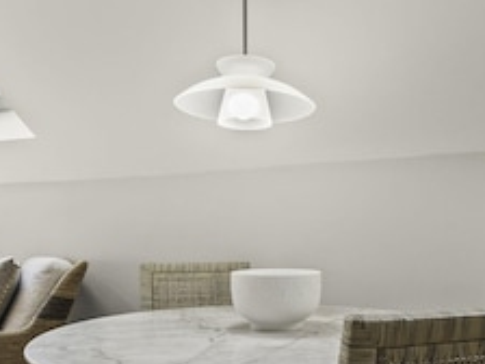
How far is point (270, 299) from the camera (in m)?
1.539
